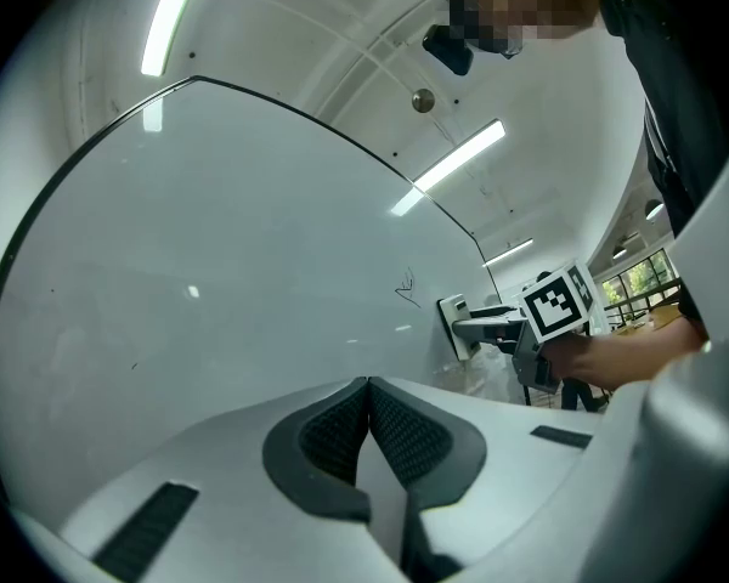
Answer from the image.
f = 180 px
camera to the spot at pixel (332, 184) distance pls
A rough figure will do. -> about 26 centimetres
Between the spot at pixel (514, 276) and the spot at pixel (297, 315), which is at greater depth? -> the spot at pixel (514, 276)
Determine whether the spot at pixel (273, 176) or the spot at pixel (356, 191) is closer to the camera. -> the spot at pixel (273, 176)
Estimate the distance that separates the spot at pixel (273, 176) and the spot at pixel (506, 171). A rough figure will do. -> about 396 centimetres
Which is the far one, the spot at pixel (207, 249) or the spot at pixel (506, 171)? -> the spot at pixel (506, 171)
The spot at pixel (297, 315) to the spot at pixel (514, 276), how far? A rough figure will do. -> about 566 centimetres
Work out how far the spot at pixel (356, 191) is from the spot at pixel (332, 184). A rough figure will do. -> about 5 centimetres
